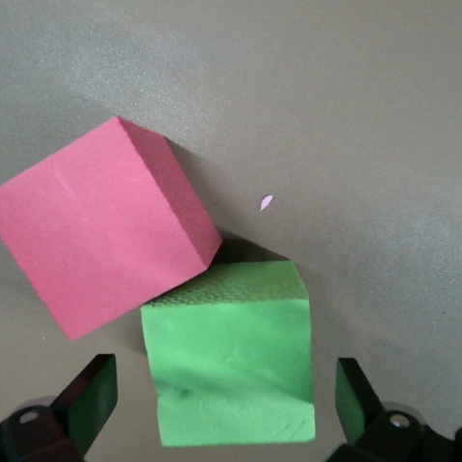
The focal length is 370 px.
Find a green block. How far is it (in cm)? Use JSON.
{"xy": [226, 336], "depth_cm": 13.4}
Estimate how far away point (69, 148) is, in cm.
12.4
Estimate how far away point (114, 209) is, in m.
0.13
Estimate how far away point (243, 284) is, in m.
0.16
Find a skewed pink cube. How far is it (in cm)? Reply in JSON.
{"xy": [105, 225], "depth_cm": 12.7}
